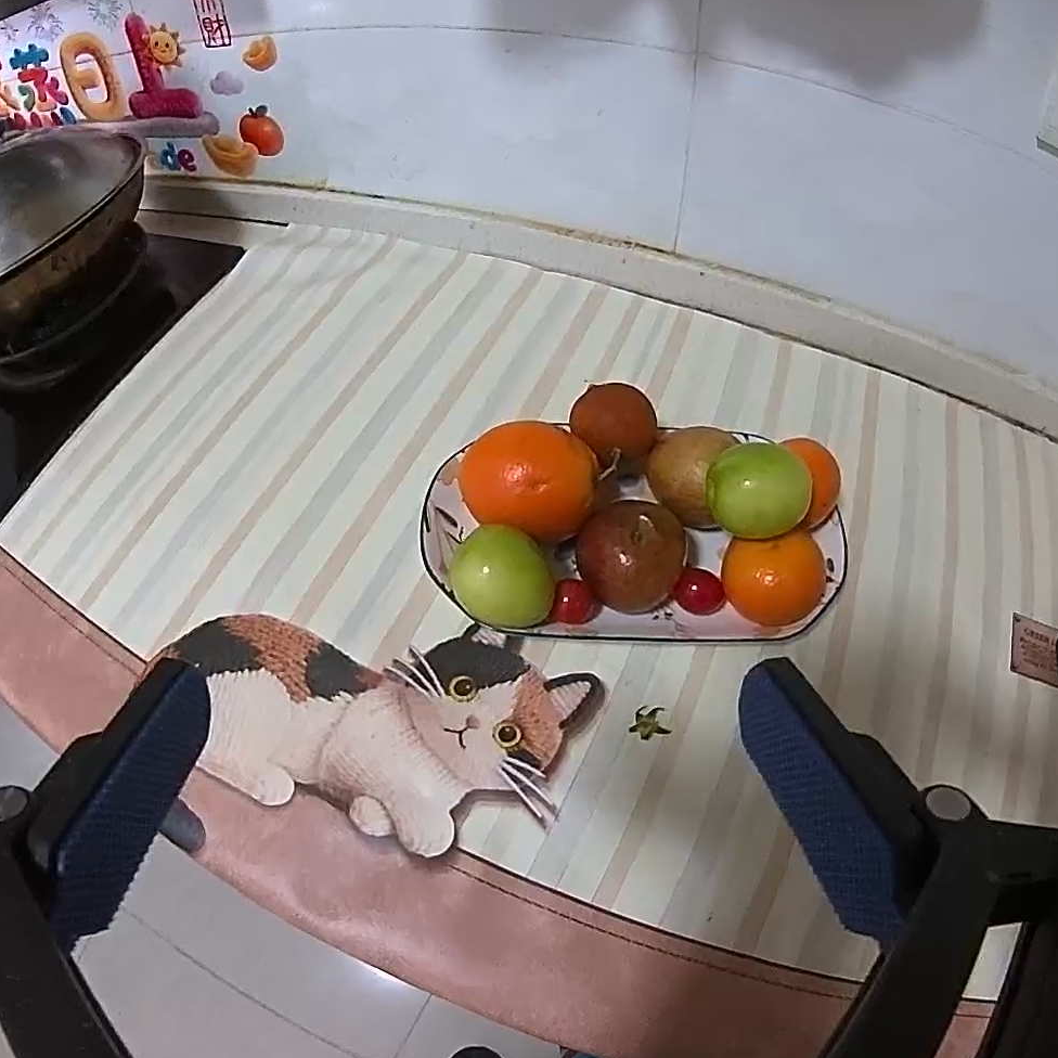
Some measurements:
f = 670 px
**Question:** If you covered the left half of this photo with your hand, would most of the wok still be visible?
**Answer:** no

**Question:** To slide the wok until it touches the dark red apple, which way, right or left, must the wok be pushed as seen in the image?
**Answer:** right

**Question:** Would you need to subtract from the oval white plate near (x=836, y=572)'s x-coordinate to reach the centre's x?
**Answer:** yes

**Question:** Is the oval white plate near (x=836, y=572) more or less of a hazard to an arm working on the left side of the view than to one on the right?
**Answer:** less

